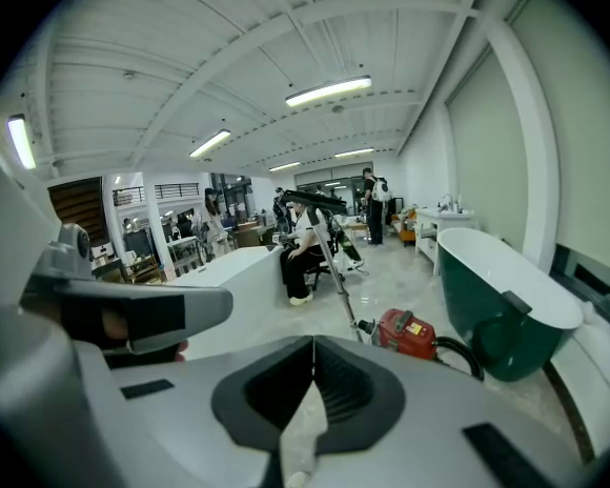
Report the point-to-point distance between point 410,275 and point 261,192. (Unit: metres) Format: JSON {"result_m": 5.1}
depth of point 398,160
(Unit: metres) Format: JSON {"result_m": 4.6}
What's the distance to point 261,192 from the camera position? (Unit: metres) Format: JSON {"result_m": 5.4}
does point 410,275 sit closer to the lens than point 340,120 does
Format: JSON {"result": true}
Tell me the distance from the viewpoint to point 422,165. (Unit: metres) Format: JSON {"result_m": 2.9}
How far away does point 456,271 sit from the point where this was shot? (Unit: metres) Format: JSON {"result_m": 0.8}
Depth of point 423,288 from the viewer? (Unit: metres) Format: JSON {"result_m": 1.5}
